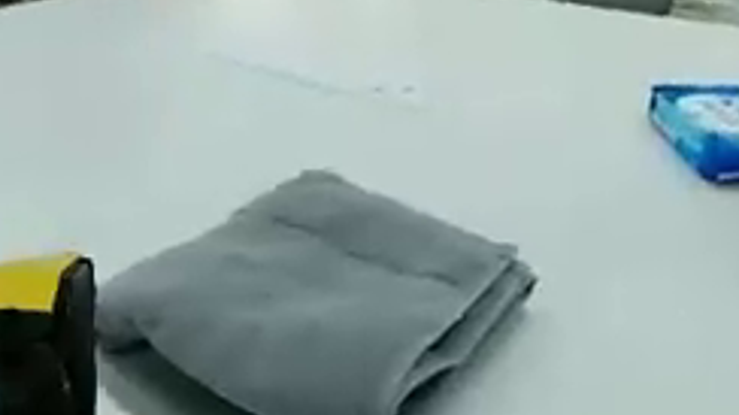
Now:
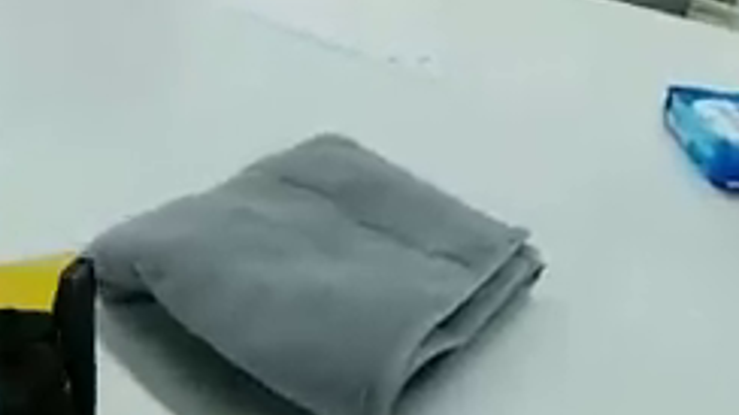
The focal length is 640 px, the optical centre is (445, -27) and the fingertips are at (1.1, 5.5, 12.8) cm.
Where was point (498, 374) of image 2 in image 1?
[496, 391]
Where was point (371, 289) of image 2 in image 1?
[359, 319]
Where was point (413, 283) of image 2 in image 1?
[402, 308]
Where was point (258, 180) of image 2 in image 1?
[246, 223]
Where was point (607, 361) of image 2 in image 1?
[605, 368]
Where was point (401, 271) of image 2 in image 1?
[390, 297]
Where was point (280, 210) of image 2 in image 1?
[268, 251]
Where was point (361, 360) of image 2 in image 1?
[353, 388]
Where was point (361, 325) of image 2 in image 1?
[352, 355]
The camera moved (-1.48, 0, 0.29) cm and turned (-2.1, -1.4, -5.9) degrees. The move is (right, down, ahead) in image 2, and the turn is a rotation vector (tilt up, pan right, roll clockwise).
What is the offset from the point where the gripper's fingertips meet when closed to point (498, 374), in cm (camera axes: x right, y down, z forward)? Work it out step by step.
Same point in image 1: (496, 391)
Lens distortion: too large to triangulate
Depth ~ 26.2 cm
Right of the camera ~ 2.5 cm
Down from the camera ~ 19.1 cm
Offset = (right, down, depth) - fingertips = (2.5, 19.1, 26.2) - (1.1, 5.5, 12.8) = (1.4, 13.6, 13.4) cm
Would the fingertips close on that exact spot? no
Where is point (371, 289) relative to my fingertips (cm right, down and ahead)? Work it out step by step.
Same point in image 1: (359, 319)
Lens distortion: too large to triangulate
Depth ~ 25.2 cm
Right of the camera ~ -3.2 cm
Down from the camera ~ 13.7 cm
Offset = (right, down, depth) - fingertips = (-3.2, 13.7, 25.2) - (1.1, 5.5, 12.8) = (-4.3, 8.2, 12.4) cm
Would the fingertips close on that exact spot? no
